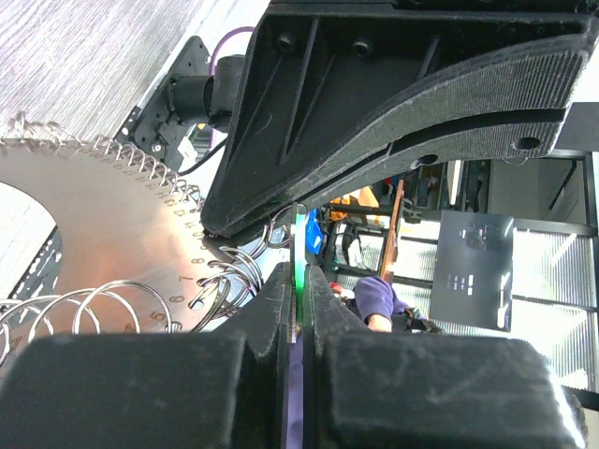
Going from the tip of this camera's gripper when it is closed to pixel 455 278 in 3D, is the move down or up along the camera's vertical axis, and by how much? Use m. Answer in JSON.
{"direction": "down", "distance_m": 0.488}

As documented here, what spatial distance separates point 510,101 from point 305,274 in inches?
3.15

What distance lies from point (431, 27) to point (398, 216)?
2878 millimetres

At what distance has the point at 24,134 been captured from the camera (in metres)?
0.329

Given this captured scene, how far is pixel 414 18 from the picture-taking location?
101 millimetres

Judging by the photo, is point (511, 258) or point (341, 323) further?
point (511, 258)

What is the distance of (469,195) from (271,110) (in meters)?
4.619

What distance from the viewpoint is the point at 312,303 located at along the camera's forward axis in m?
0.097

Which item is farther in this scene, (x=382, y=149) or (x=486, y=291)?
(x=486, y=291)

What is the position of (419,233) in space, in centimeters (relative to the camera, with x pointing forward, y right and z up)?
(386.5, 126.6, -7.6)

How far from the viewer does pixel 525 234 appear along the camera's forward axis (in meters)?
3.595

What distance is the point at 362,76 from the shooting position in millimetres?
120

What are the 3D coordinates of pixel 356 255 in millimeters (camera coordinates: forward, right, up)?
(3792, 582, -306)

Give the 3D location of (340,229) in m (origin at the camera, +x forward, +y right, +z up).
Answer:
(3.780, 0.416, -0.035)

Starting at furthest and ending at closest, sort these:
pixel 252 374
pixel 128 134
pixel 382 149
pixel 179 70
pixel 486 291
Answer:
pixel 486 291 > pixel 179 70 > pixel 128 134 > pixel 382 149 > pixel 252 374

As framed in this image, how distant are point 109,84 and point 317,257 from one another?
318.2 cm

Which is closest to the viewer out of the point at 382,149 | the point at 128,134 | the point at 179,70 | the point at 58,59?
the point at 382,149

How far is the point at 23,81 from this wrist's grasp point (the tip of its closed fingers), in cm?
34.0

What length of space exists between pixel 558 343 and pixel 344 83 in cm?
388.9

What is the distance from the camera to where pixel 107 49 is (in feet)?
1.320

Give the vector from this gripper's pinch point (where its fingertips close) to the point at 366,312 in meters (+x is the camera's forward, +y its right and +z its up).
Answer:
(0.798, 0.174, -0.207)

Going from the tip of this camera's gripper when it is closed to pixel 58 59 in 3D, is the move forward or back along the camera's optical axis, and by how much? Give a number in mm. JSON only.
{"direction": "forward", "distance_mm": 205}

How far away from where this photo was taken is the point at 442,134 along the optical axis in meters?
0.121

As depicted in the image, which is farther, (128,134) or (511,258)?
(511,258)

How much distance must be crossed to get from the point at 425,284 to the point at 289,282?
12.321 ft

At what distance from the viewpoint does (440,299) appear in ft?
11.410

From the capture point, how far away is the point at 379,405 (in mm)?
30
